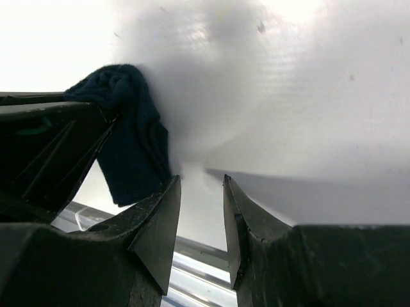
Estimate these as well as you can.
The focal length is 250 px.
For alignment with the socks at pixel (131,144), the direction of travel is left.
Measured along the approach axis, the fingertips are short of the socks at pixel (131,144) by 3 centimeters.
